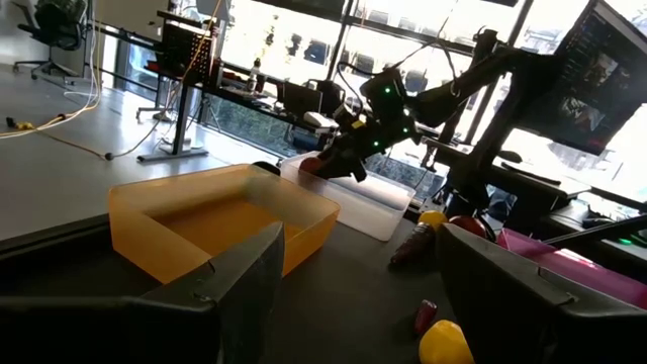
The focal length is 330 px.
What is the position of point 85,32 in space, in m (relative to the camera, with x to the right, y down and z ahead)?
(-2.614, -1.653, 3.508)

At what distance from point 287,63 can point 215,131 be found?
3.820ft

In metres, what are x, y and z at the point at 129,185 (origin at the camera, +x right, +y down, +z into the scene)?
(-0.222, 0.000, 0.366)

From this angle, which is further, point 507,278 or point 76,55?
point 76,55

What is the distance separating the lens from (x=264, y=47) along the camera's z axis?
3.638 metres

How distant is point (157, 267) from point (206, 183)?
170 mm

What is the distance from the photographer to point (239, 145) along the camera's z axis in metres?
3.732

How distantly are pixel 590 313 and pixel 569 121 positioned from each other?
51.16 inches

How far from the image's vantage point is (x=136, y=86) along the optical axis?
12.697 feet

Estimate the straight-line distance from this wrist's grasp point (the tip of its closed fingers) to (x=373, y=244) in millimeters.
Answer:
481

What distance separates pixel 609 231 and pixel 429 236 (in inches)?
13.93

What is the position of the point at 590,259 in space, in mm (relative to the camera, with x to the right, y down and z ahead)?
(679, 190, 832)

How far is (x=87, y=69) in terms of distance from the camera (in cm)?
369.4

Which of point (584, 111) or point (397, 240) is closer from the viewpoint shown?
point (397, 240)

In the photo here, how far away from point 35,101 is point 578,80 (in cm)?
409.3

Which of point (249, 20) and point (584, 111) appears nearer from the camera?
point (584, 111)

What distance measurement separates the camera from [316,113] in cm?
228.6

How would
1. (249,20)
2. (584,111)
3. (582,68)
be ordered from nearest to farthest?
(582,68), (584,111), (249,20)

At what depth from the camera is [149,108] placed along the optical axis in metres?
3.631

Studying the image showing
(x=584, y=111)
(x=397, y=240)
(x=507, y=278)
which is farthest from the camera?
(x=584, y=111)

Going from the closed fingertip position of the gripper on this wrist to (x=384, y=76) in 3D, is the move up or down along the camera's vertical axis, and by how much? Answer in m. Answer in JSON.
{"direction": "up", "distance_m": 0.208}

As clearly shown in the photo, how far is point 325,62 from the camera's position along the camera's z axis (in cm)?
349.5

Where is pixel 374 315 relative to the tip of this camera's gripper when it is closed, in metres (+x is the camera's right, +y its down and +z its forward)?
(0.048, 0.138, 0.284)

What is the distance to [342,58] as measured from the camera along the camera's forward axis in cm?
346.7

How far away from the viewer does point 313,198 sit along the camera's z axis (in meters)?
0.526

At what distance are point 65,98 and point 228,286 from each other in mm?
4367

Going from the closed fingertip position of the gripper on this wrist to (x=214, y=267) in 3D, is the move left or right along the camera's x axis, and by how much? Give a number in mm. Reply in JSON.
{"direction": "left", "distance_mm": 35}
